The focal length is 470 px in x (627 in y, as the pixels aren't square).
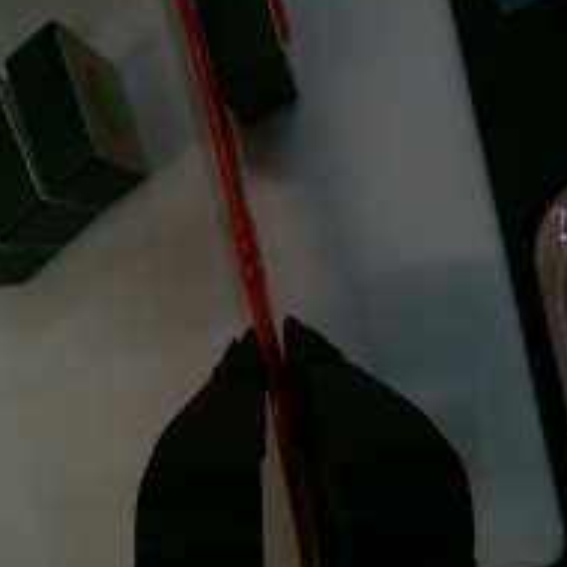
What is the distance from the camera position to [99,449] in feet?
0.61

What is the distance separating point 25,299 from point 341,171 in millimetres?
136

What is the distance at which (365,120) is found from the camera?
167mm

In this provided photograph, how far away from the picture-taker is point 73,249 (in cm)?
18.6

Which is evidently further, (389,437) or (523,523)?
(523,523)

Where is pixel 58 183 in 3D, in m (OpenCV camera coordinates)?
(-0.070, -0.023, 0.142)

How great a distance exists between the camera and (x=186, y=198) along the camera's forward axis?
178 millimetres

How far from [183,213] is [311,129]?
0.176 feet

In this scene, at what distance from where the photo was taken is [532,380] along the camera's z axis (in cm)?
16.1

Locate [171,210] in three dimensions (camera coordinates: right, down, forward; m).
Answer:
(-0.043, -0.021, 0.179)

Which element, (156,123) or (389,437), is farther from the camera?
(156,123)

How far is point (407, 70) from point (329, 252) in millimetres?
54

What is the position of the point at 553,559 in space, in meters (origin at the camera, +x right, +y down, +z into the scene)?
(0.091, 0.070, 0.159)

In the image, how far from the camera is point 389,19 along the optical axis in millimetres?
165

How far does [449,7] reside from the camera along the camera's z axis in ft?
0.53

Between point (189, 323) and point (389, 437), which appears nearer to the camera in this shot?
point (389, 437)

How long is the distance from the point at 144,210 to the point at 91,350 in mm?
49

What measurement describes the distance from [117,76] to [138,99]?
0.01 m

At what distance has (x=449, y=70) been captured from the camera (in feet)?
0.53

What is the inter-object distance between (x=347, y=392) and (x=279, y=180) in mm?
88

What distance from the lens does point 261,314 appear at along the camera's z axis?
0.420 ft
